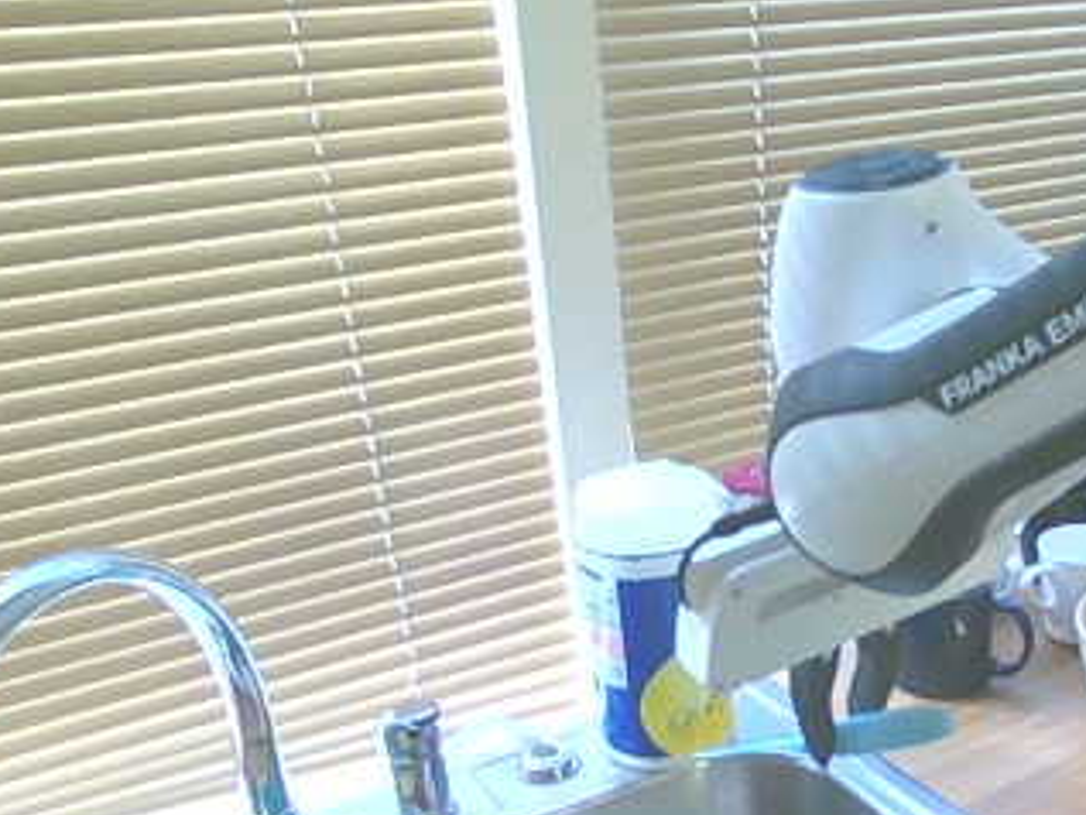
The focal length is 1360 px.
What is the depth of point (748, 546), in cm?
67.1
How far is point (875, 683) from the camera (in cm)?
76.8
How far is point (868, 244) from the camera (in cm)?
57.5
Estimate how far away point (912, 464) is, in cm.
49.3
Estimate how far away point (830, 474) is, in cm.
51.3
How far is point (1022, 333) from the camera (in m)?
0.45
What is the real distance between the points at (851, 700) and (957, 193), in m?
0.31
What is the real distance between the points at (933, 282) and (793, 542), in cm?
15.6
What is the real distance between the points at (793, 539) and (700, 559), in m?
0.05
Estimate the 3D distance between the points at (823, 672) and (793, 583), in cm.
7.6
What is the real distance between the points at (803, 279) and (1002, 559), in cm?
23.5
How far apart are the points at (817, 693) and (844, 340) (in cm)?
22.4
